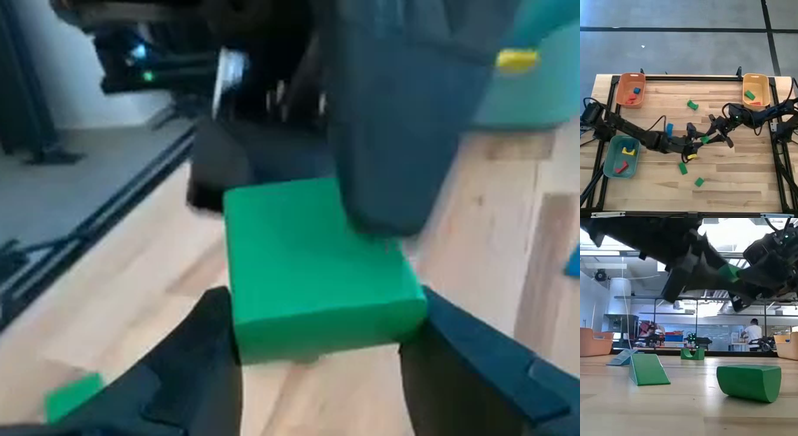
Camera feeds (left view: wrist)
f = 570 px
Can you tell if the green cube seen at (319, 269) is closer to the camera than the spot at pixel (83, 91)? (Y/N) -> Y
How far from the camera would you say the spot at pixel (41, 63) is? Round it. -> About 312 cm from the camera.
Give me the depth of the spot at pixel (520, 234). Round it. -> Roughly 33 cm from the viewpoint.
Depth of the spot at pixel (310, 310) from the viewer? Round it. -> Roughly 9 cm from the viewpoint.
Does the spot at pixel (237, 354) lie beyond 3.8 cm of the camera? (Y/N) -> Y
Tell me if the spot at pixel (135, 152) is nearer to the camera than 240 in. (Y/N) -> Y
